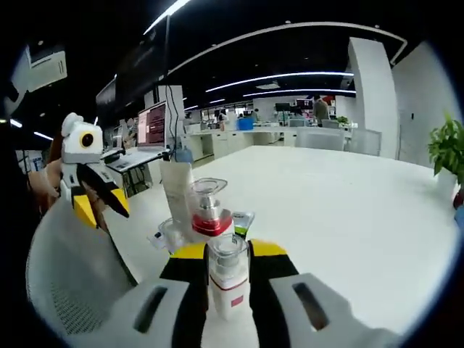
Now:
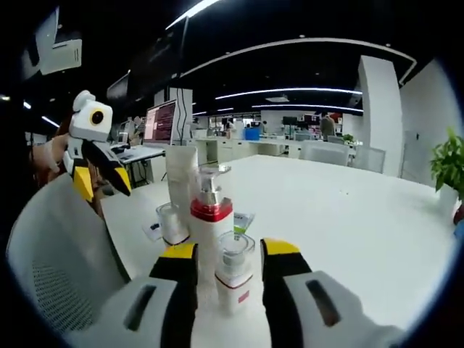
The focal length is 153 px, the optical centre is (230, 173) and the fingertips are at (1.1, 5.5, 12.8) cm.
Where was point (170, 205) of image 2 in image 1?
[172, 221]
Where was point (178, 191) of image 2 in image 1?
[178, 206]
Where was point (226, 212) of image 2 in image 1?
[226, 225]
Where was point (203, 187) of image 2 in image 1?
[201, 204]
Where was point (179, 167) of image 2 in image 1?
[175, 183]
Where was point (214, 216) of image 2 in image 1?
[215, 231]
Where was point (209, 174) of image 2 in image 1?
[207, 193]
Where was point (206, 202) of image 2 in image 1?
[206, 218]
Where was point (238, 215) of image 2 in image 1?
[238, 214]
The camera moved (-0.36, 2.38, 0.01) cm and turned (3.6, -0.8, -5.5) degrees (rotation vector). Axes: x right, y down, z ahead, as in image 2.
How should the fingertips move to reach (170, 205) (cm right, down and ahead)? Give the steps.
Same point in image 1: (172, 221)
Lens distortion: small
With the camera's turn undone = (172, 221) rotated by (-3.6, 0.8, 5.5) degrees = (168, 226)
Parallax in y = 226 - 205 = 21 px
Pixels from centre = 226 - 173 = 53 px
Depth = (focal length · move down - pixels from centre · move ahead) / parallax = (153 · 2.38 - 53 · 0.01) / 21 = (364.14 - 0.53) / 21 = 363.61 / 21 = 17.3 cm
Right of the camera ≈ -7.2 cm
Down from the camera ≈ 3.9 cm
From the fingertips = (right, down, depth) - fingertips = (-7.2, 3.9, 17.3) - (1.1, 5.5, 12.8) = (-8.3, -1.6, 4.5) cm
Between the fingers? no
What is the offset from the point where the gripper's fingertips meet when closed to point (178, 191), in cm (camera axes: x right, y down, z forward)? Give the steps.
Same point in image 1: (178, 206)
Lens distortion: small
With the camera's turn undone = (178, 206) rotated by (-3.6, 0.8, 5.5) degrees = (176, 211)
Parallax in y = 211 - 191 = 20 px
Pixels from centre = 211 - 173 = 38 px
Depth = (focal length · move down - pixels from centre · move ahead) / parallax = (153 · 2.38 - 38 · 0.01) / 20 = (364.14 - 0.38) / 20 = 363.76 / 20 = 18.2 cm
Right of the camera ≈ -6.4 cm
Down from the camera ≈ 2.2 cm
From the fingertips = (right, down, depth) - fingertips = (-6.4, 2.2, 18.2) - (1.1, 5.5, 12.8) = (-7.5, -3.3, 5.4) cm
Between the fingers? no
